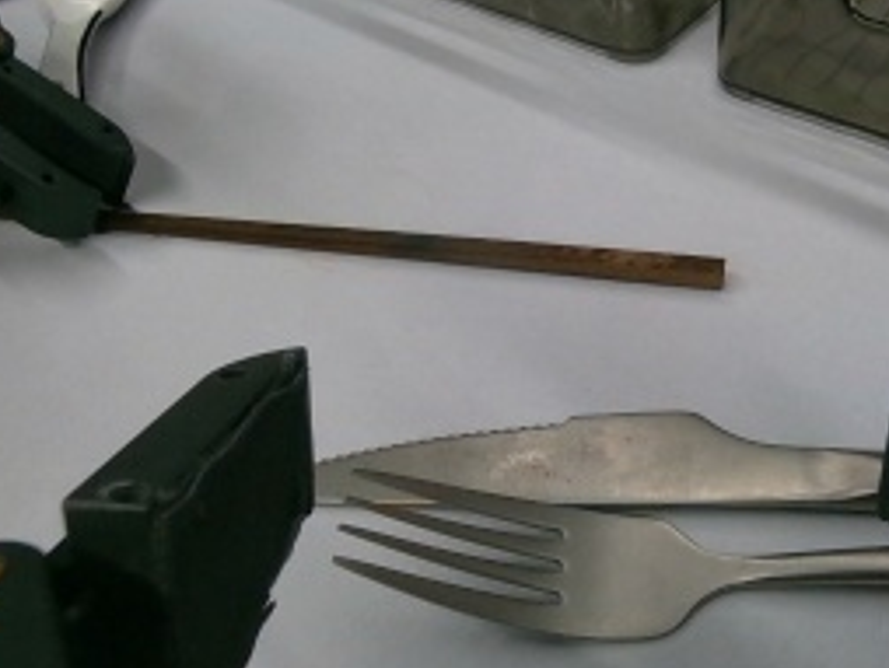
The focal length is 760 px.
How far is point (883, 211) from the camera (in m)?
0.18
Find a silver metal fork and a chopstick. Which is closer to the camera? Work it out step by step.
Silver metal fork: pixel (617, 575), depth: about 13.4 cm
Chopstick: pixel (568, 260), depth: about 18.0 cm
Depths: 13.4 < 18.0
Answer: silver metal fork
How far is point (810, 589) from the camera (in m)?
0.13
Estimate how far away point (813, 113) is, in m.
0.20
